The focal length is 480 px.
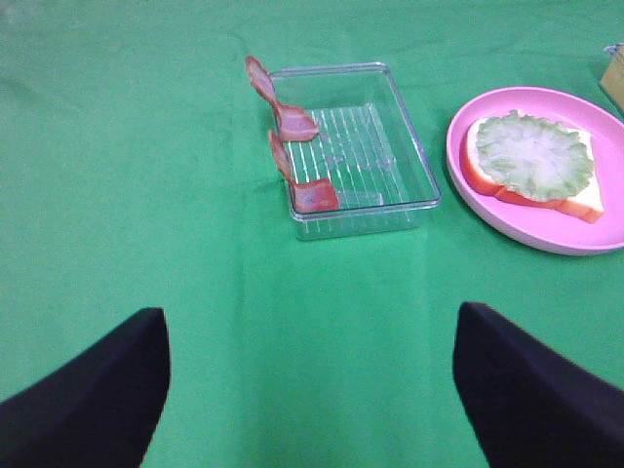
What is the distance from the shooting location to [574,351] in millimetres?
400

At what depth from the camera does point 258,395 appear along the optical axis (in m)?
0.36

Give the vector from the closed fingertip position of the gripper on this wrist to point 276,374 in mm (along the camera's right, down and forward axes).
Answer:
(-26, 93, 251)

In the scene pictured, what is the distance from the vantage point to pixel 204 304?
400mm

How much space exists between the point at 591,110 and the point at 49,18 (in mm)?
653

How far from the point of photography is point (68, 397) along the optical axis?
0.08m

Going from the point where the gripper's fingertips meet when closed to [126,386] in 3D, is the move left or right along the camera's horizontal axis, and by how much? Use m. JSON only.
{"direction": "left", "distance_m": 0.036}

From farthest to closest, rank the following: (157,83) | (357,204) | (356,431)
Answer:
(157,83) → (357,204) → (356,431)

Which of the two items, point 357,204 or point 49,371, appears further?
point 357,204

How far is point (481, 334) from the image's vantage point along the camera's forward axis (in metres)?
0.10

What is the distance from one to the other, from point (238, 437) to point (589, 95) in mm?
549

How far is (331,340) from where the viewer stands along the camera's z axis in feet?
1.28

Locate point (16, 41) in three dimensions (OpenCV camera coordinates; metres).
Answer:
(-0.352, -0.205, 0.581)

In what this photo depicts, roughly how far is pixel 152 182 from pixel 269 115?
149mm

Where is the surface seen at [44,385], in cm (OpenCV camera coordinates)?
(-4.5, 2.9, 8.2)

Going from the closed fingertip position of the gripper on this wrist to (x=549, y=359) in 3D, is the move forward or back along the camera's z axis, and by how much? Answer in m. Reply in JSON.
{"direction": "back", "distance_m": 0.031}

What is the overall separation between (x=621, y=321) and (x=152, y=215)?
42.5 cm

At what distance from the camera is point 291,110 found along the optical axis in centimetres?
52.9

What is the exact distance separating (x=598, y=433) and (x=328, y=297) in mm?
348

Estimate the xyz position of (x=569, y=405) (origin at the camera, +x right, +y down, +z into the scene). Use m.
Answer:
(0.040, 0.029, 0.074)

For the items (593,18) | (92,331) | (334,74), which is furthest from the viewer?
(593,18)

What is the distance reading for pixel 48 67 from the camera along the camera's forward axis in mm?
556

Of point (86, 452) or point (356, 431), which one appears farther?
point (356, 431)

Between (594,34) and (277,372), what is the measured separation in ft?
2.04

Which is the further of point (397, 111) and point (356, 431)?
point (397, 111)

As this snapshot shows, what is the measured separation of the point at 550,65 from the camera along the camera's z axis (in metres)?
0.62

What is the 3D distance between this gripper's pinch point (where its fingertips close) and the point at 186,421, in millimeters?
272
